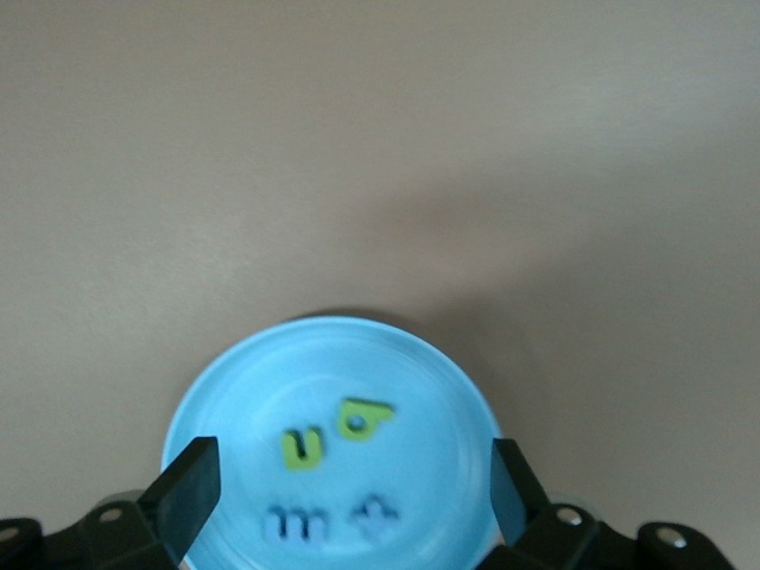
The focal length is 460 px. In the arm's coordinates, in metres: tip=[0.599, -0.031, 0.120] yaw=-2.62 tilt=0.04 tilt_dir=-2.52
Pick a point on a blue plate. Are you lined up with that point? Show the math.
Blue plate: pixel (334, 356)
Going straight down, the gripper lands at: (360, 375)
Gap right in the image ~ -0.016 m
Gap up in the image ~ 0.013 m
Image right, in the arm's axes = (cos(yaw), sin(yaw)) = (cos(-2.62), sin(-2.62)) = (-0.867, -0.498)
Image up, in the arm's axes = (-sin(yaw), cos(yaw)) = (0.498, -0.867)
Move = gap right * image right + gap up * image up = -0.016 * (-0.867, -0.498) + 0.013 * (0.498, -0.867) = (0.020, -0.003) m
New position = tip + move = (0.599, -0.031) + (0.020, -0.003) = (0.619, -0.034) m
Length of the move = sqrt(0.020**2 + (-0.003)**2) = 0.02022 m
Lined up (within 0.02 m)? 0.02022 >= 0.02, so no
